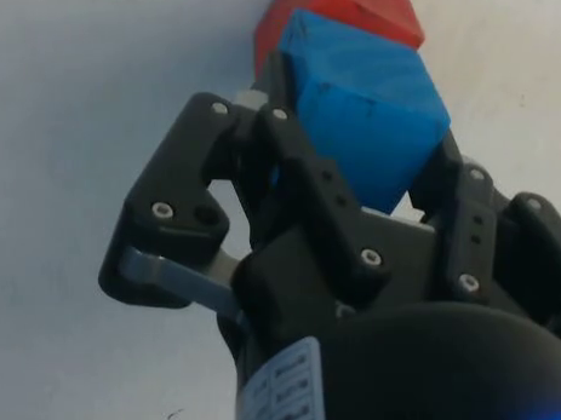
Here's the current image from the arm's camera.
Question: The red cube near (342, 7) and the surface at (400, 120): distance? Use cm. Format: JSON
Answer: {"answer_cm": 7.9}

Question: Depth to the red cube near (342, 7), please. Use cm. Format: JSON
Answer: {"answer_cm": 27.8}

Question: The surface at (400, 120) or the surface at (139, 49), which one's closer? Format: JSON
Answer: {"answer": "surface at (400, 120)"}

